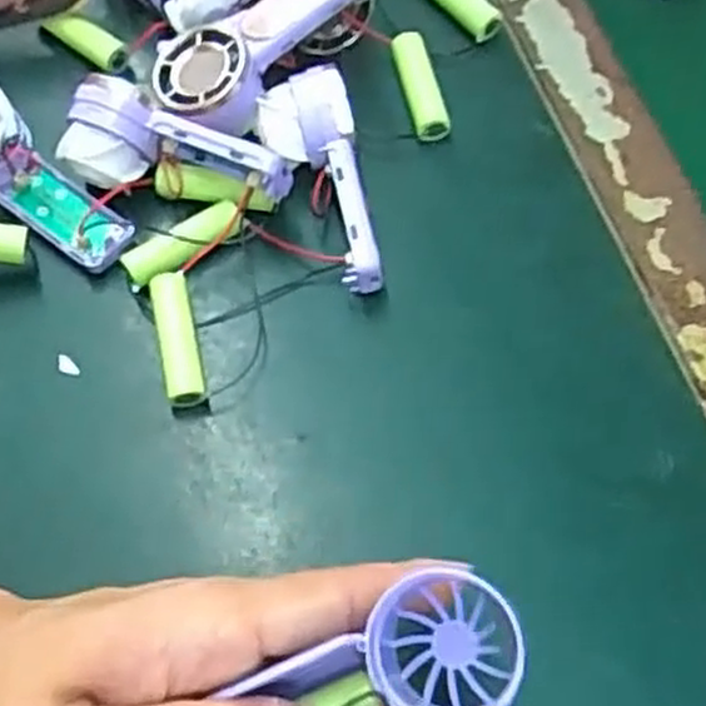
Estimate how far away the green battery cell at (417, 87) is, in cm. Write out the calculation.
Edges: (405, 31), (437, 141)
True size ≈ 5.0 cm
Size in pixels = sqrt((437 - 405)^2 + (141 - 31)^2) = 115 px
Focal length ≈ 960 px
Depth = focal length * true size / size in pixels = 960 * 5.0 / 115 = 41.7 cm
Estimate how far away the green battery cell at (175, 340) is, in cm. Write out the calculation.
Edges: (166, 272), (189, 409)
True size ≈ 5.2 cm
Size in pixels = sqrt((189 - 166)^2 + (409 - 272)^2) = 139 px
Depth = focal length * true size / size in pixels = 960 * 5.2 / 139 = 35.9 cm
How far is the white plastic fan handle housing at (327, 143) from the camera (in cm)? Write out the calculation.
Edges: (310, 67), (360, 295)
True size ≈ 9.2 cm
Size in pixels = sqrt((360 - 310)^2 + (295 - 67)^2) = 233 px
Depth = focal length * true size / size in pixels = 960 * 9.2 / 233 = 37.9 cm
